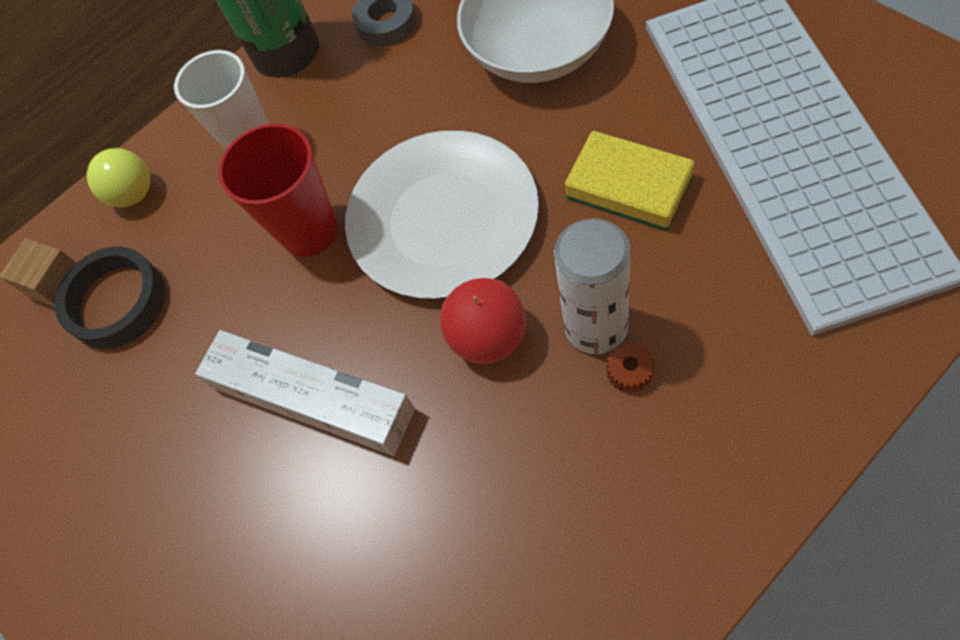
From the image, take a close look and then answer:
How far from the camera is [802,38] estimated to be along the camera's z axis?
2.494 feet

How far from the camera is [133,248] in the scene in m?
0.796

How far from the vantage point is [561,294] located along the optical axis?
0.609 m

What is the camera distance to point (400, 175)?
77.2 centimetres

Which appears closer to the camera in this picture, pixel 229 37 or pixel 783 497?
pixel 783 497

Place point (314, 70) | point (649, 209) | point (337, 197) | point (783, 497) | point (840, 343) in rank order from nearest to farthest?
point (783, 497), point (840, 343), point (649, 209), point (337, 197), point (314, 70)

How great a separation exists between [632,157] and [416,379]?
0.274 m

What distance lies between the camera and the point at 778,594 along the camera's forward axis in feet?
4.367

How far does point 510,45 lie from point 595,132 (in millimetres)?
158

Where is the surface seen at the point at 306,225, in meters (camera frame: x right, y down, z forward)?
(-0.152, -0.083, 0.710)

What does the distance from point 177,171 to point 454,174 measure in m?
0.291

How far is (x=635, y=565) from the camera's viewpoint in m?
0.602

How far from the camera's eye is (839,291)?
0.650 metres

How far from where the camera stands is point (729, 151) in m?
0.724

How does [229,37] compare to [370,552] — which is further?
[229,37]

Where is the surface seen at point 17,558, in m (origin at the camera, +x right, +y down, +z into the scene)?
(-0.386, 0.199, 0.678)

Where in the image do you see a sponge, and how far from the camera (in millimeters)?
[629,180], 713 millimeters

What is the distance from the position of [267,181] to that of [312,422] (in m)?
0.226
